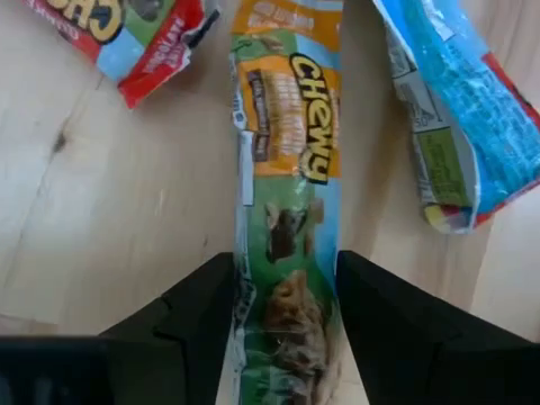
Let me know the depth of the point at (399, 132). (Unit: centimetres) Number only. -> 12.3
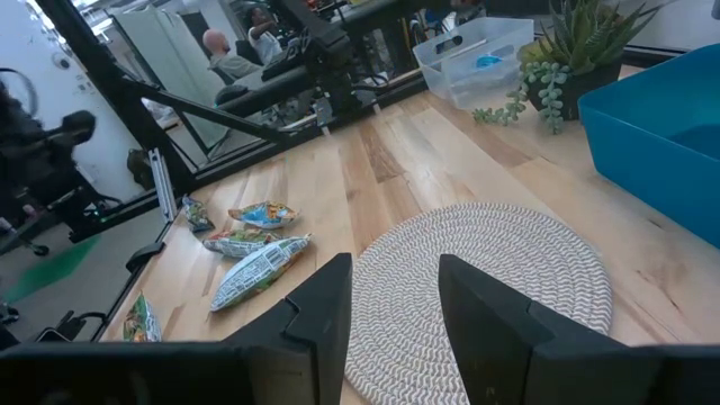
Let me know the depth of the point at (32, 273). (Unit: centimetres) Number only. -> 303.8
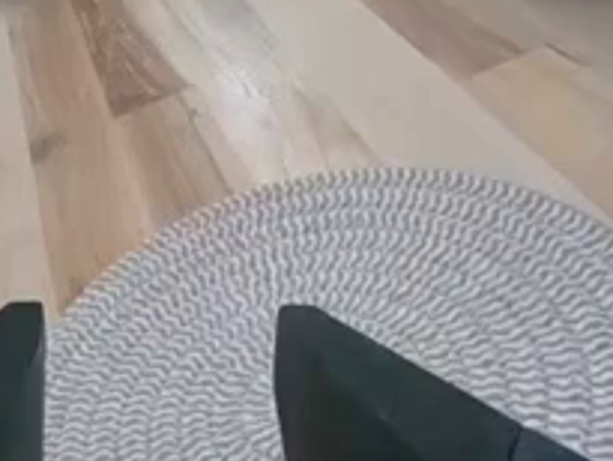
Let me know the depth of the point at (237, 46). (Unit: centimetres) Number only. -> 48.3
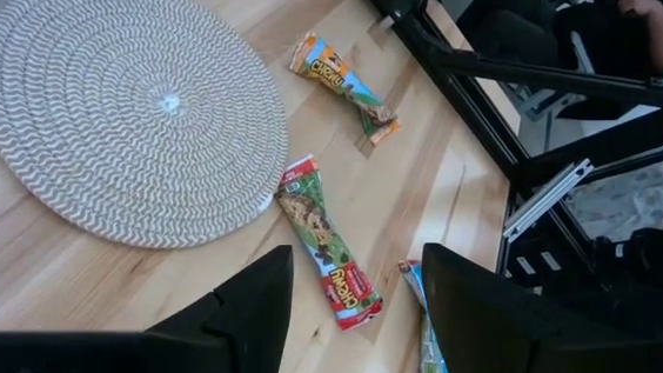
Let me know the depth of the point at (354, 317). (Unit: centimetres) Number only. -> 29.8
